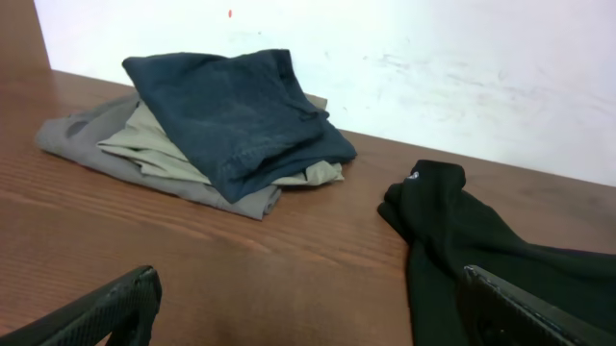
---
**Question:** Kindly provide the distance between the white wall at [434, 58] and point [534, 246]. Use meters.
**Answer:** roughly 0.320 metres

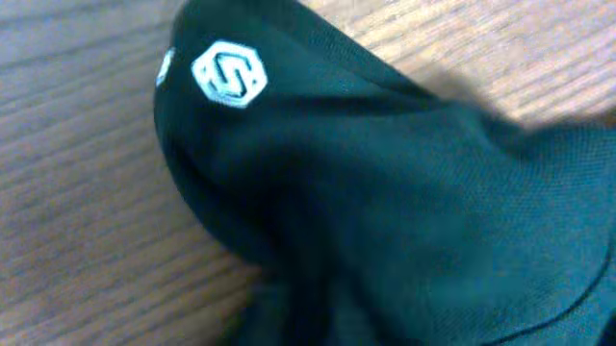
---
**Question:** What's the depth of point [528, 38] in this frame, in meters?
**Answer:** roughly 0.118 metres

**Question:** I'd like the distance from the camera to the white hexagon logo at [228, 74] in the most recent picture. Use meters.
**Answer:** roughly 0.096 metres

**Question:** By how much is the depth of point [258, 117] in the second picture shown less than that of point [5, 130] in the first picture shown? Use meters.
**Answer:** 0.313 metres

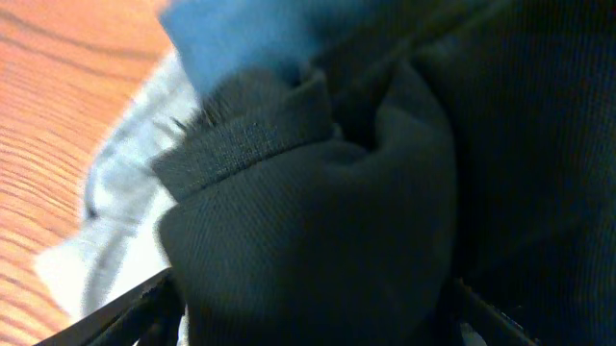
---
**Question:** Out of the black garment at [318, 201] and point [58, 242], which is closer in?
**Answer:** the black garment at [318, 201]

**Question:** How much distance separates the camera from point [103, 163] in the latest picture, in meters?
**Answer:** roughly 0.169 metres

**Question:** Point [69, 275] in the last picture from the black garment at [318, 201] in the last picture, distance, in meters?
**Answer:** roughly 0.151 metres

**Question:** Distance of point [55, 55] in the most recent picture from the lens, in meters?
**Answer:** roughly 0.230 metres

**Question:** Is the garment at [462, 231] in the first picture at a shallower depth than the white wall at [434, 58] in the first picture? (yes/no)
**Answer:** yes

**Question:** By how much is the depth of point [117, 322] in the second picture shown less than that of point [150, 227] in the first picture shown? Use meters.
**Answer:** 0.225 metres

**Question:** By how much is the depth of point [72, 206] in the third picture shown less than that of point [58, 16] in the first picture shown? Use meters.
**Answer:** 0.349 metres

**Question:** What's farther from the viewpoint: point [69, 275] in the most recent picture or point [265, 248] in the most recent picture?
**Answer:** point [69, 275] in the most recent picture

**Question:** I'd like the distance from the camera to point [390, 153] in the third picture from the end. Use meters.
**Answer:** roughly 0.561 metres

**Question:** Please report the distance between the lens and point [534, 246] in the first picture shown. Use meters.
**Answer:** roughly 0.399 metres

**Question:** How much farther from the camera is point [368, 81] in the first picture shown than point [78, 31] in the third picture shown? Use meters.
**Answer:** 0.313 metres

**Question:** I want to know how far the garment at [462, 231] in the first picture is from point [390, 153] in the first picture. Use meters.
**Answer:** roughly 0.245 metres

